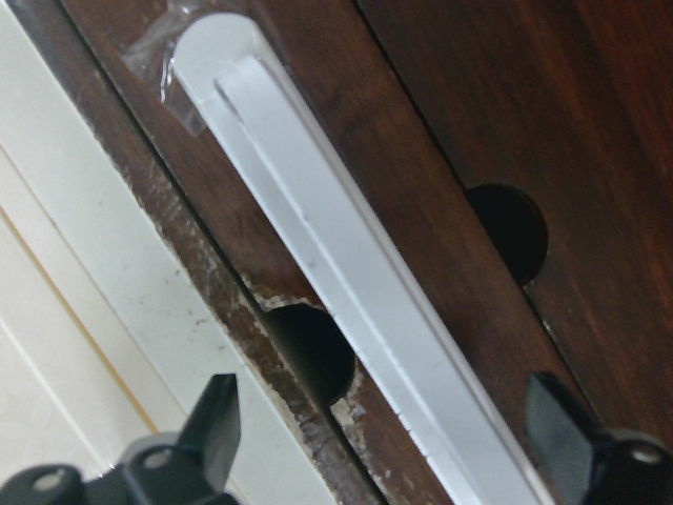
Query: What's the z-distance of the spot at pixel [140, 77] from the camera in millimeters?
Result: 151 millimeters.
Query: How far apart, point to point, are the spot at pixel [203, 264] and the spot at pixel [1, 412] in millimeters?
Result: 87 millimeters.
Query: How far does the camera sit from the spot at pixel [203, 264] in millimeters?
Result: 157 millimeters.
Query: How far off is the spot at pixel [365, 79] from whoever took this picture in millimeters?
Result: 159 millimeters.
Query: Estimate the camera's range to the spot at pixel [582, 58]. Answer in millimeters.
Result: 168 millimeters.
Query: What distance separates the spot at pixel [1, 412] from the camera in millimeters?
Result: 164 millimeters.
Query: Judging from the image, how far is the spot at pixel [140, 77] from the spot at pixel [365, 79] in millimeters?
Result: 70 millimeters.
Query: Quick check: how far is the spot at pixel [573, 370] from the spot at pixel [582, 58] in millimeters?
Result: 109 millimeters.
